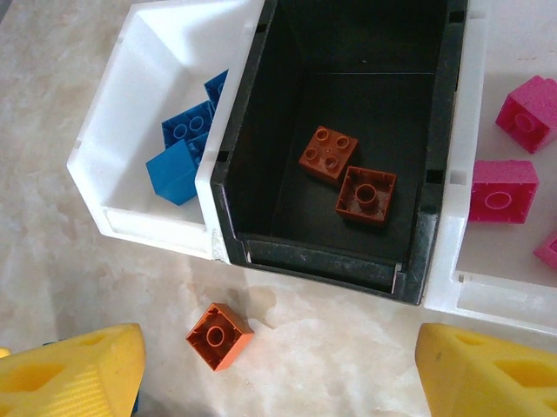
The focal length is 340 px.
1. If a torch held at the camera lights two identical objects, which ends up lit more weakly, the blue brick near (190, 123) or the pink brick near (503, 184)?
the blue brick
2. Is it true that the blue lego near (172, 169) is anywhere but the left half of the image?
no
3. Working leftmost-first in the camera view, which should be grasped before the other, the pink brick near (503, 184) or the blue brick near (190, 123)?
the blue brick
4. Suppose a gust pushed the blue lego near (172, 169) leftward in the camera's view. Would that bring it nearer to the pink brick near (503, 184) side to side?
no
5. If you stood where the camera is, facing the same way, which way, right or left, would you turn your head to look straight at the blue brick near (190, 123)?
left
